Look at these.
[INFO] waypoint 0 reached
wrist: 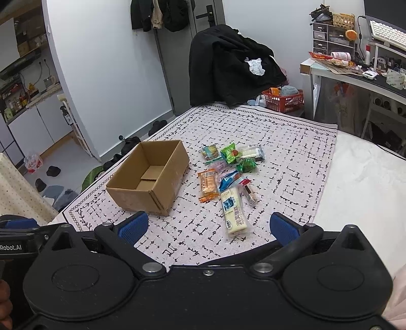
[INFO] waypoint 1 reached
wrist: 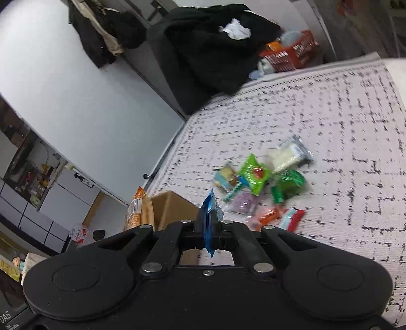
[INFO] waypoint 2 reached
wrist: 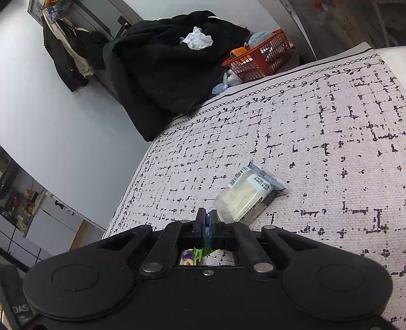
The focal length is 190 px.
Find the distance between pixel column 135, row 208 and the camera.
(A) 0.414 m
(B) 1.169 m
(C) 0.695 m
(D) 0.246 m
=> (A) 0.414 m
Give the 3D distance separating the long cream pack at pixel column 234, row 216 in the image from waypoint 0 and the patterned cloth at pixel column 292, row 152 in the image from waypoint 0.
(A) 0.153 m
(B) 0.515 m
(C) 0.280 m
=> (C) 0.280 m
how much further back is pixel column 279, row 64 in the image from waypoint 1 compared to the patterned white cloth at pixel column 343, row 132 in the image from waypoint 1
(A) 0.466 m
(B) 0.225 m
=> (B) 0.225 m
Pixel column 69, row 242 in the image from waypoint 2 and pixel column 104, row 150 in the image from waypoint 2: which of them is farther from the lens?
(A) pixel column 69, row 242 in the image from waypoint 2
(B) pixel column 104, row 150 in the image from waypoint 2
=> (A) pixel column 69, row 242 in the image from waypoint 2
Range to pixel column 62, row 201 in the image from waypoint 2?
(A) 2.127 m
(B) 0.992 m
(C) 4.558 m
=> (B) 0.992 m
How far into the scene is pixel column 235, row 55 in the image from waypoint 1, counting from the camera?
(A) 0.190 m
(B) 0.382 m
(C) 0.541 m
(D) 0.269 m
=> (C) 0.541 m
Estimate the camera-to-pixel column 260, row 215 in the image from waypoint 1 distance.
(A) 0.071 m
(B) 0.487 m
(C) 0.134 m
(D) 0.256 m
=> (D) 0.256 m
